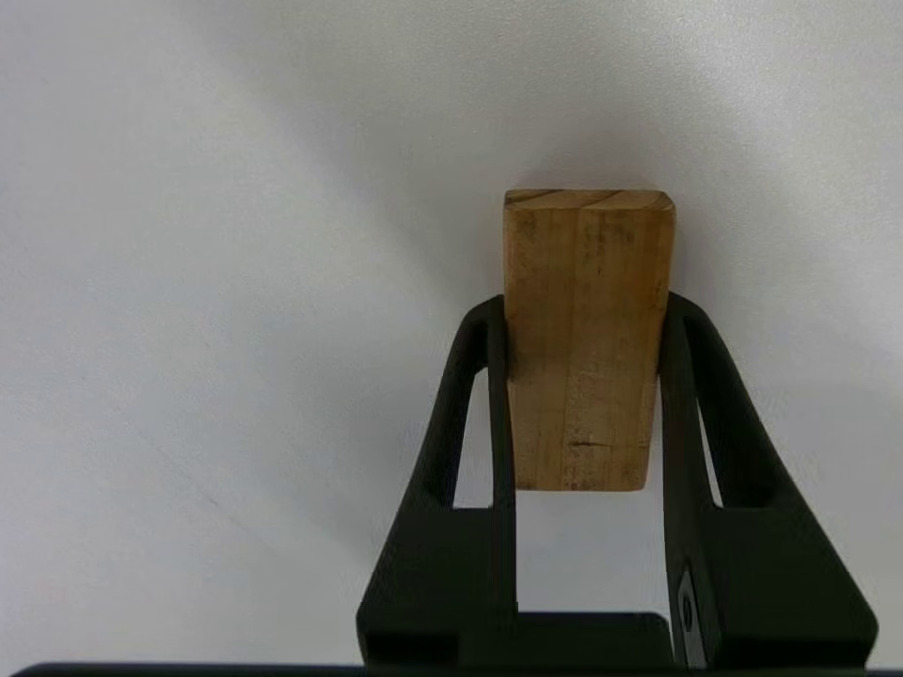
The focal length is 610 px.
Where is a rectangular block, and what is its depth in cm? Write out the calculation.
Location: (587, 339)
Endpoints: (508, 340), (660, 340)
Apparent size = 660 - 508 = 152 px
Actual size ≈ 3.4 cm
Distance from the camera = focal length · actual size / apparent size = 610 · 3.4 / 152 = 13.6 cm
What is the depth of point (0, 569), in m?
0.147
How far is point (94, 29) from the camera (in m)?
0.103
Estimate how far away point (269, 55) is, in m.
0.106
